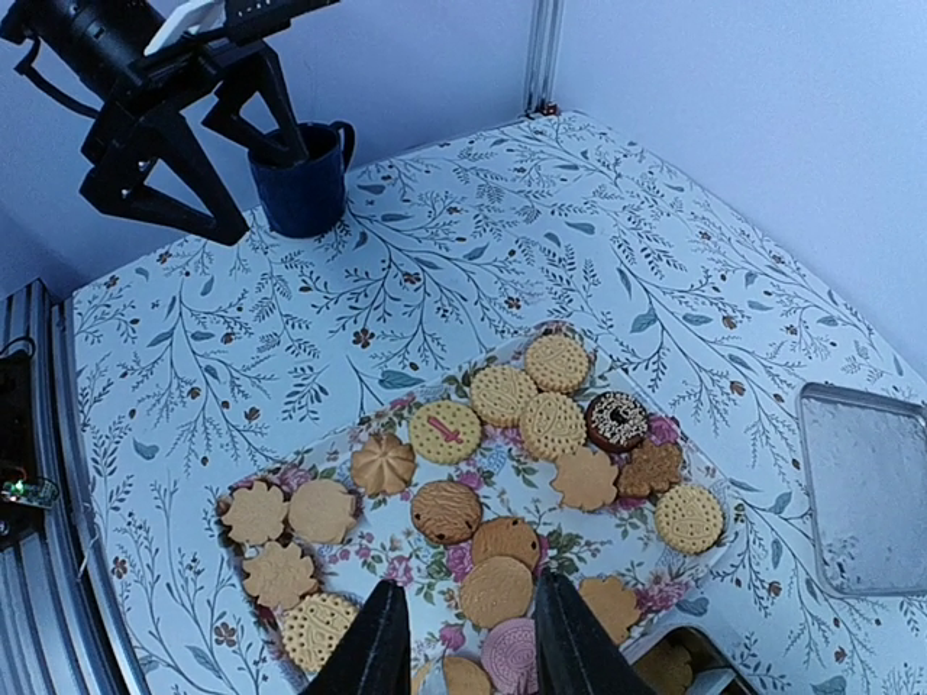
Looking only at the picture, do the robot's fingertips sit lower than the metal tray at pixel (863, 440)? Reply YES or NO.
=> YES
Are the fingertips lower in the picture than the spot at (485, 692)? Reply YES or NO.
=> NO
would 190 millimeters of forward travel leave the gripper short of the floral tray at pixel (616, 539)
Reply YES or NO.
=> NO
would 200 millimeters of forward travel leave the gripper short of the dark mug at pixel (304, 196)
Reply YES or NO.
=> YES
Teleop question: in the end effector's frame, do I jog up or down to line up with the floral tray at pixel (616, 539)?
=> down
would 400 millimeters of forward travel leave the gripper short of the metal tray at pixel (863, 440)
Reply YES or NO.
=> NO
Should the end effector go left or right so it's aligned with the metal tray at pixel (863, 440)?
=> right
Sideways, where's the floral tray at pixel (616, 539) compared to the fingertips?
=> right: 0.094 meters
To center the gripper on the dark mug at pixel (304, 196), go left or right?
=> left
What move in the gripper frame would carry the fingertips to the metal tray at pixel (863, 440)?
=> right: 0.343 meters, down: 0.125 meters, forward: 0.194 meters
